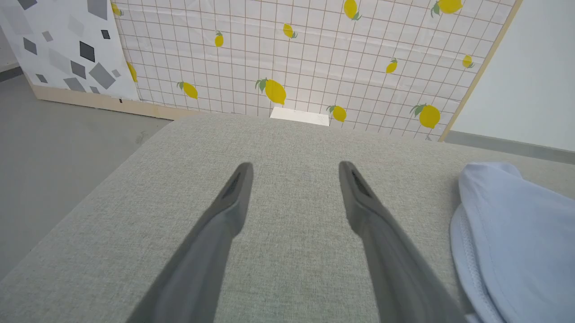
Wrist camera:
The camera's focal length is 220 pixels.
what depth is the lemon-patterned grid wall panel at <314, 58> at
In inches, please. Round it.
roughly 28 in
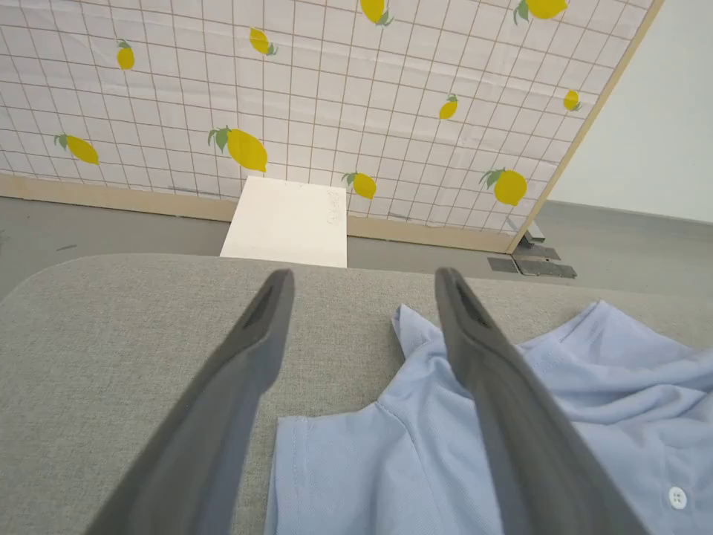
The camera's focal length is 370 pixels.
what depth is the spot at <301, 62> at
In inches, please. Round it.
roughly 23 in
